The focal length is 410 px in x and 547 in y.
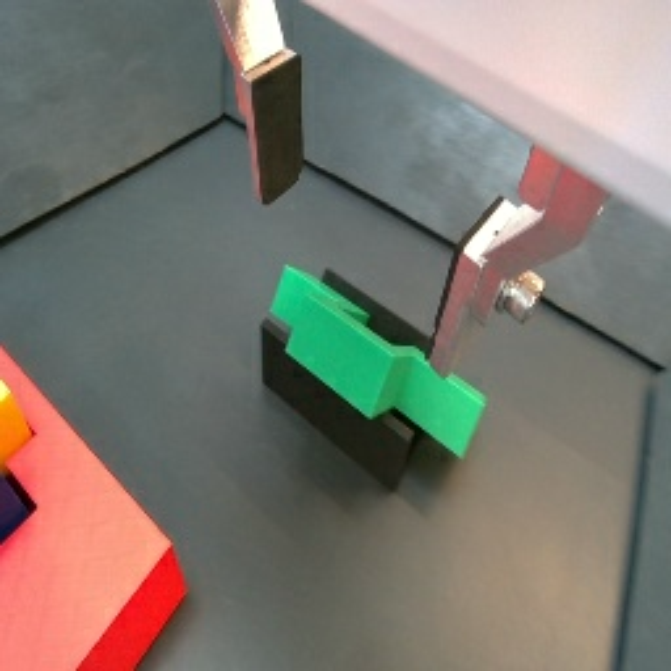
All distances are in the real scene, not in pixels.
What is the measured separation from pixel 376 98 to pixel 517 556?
0.391 metres

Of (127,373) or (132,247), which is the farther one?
(132,247)

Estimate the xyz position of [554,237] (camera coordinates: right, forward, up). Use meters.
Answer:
(0.050, 0.091, 0.017)

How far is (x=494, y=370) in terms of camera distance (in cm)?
35.6

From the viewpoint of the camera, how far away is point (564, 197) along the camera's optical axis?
0.280ft

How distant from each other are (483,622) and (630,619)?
8.8 cm

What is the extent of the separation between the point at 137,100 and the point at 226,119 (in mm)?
123

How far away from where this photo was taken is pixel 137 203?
0.441 m

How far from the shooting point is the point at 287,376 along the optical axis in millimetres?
300

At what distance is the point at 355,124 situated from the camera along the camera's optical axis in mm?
489

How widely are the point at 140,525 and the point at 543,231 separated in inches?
7.89

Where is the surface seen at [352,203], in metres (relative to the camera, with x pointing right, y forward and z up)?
(0.029, 0.480, 0.119)

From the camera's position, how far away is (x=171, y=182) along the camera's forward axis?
0.470 m

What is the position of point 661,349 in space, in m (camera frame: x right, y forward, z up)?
(0.304, 0.369, -0.008)

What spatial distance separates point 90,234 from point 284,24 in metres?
0.317

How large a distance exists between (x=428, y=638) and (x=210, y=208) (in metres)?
0.369

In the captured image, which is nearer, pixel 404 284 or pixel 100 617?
pixel 100 617

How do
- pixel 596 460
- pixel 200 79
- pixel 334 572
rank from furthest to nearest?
pixel 200 79
pixel 596 460
pixel 334 572

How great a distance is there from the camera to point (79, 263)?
0.383m

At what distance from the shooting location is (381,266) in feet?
1.378

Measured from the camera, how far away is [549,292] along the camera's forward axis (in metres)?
0.405

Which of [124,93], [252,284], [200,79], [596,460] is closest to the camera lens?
[596,460]

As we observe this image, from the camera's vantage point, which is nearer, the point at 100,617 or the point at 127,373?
the point at 100,617
